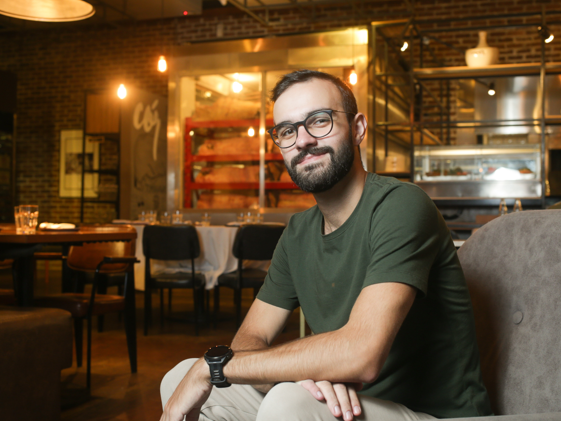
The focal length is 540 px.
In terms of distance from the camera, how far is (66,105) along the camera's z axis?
9.30 metres

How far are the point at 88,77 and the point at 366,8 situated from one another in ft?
15.7

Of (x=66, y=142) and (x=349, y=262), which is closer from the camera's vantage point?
(x=349, y=262)

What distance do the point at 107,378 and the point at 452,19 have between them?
430 cm

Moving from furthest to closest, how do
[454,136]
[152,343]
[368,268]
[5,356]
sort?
[454,136] → [152,343] → [5,356] → [368,268]

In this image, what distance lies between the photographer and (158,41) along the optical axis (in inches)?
346

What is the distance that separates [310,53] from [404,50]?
46.7 inches

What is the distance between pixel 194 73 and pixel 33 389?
5595mm

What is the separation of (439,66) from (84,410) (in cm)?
665

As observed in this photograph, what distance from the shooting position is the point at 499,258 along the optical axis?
1.23 m

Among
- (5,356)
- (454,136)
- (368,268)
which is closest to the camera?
(368,268)

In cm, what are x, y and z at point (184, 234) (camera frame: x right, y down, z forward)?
(-79, 20, 443)

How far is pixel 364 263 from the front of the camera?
1128 millimetres

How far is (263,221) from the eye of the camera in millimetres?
6009

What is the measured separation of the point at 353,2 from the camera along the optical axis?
733cm

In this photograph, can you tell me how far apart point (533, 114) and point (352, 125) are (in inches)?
268

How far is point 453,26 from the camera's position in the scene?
743 centimetres

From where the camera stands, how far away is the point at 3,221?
865cm

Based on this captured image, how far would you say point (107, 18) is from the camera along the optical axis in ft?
28.6

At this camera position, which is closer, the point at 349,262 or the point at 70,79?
the point at 349,262

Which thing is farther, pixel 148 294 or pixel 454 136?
pixel 454 136

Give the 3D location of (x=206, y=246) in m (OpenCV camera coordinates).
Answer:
(-0.66, 0.32, 4.76)

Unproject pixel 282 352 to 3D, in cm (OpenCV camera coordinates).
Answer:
(0, 28, 106)
